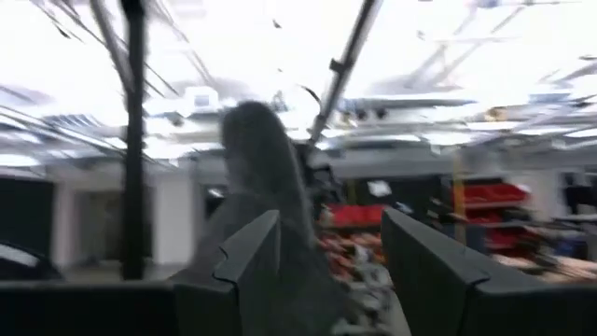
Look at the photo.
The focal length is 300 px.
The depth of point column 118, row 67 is 615 mm.
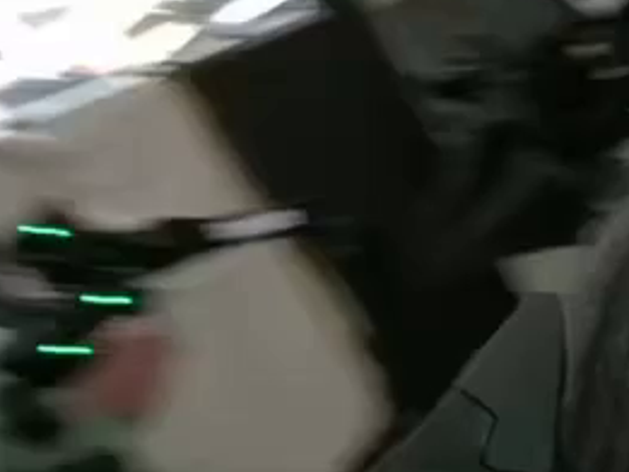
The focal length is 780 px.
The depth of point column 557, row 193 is 351 mm.
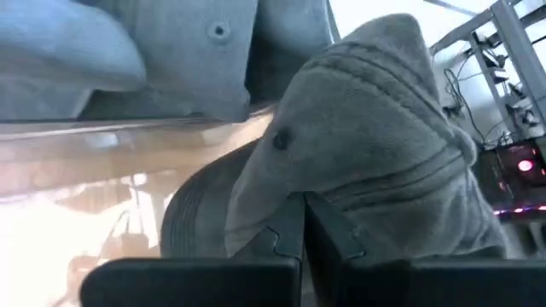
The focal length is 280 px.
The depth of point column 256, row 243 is 65 mm.
